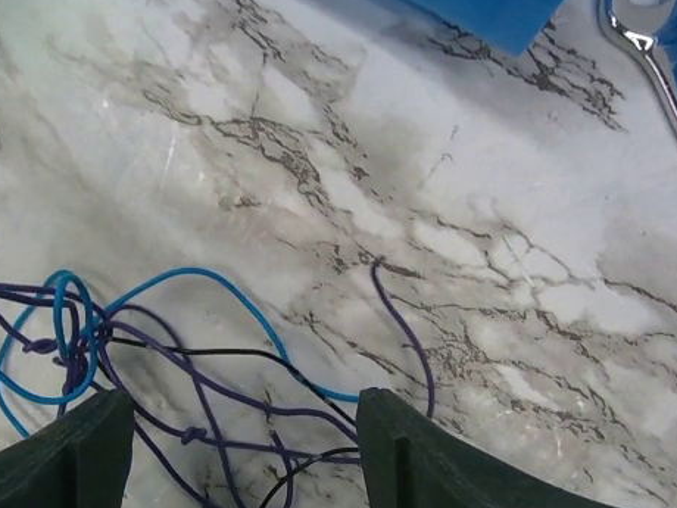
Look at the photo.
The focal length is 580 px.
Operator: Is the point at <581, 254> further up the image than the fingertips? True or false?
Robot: true
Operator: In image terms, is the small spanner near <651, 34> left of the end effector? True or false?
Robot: false
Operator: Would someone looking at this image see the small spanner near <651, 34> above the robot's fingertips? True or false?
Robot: true
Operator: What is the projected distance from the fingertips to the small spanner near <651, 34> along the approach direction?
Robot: 9.2 centimeters
